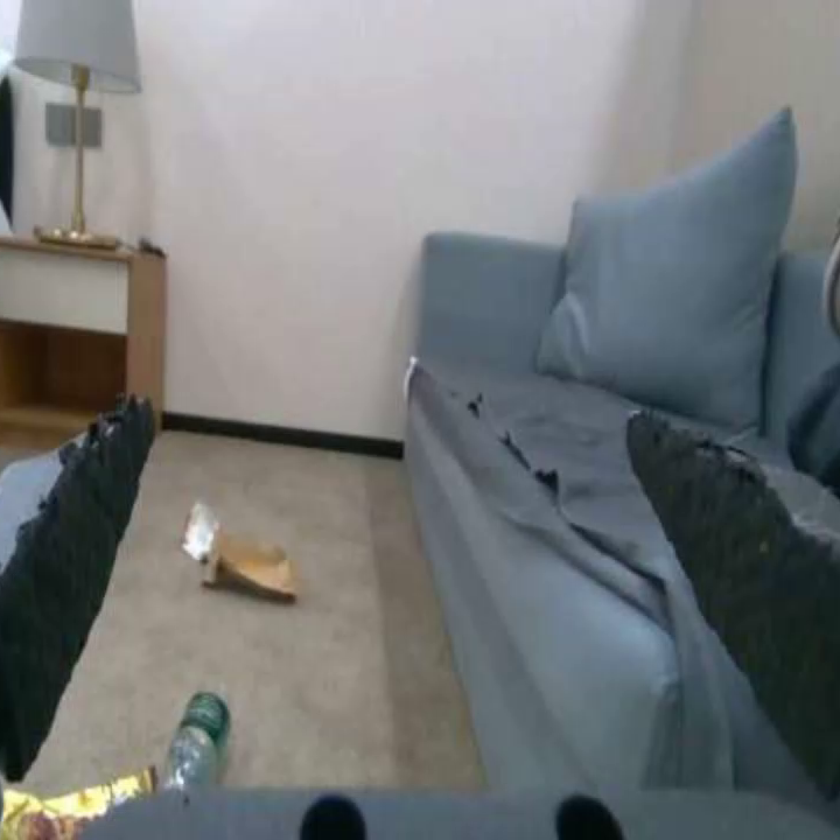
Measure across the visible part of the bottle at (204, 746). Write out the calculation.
Actual size ≈ 6.5 cm
Endpoints: (173, 737), (225, 752)
Apparent size = √((225 - 173)² + (752 - 737)²) = 54 px
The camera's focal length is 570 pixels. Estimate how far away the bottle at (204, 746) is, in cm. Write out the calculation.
Distance from the camera = focal length · actual size / apparent size = 570 · 6.5 / 54 = 68.6 cm
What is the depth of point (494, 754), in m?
0.680
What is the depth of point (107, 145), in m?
1.816
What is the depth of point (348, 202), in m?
1.836
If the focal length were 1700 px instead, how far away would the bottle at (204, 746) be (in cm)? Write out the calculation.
Distance from the camera = focal length · actual size / apparent size = 1700 · 6.5 / 54 = 204.6 cm
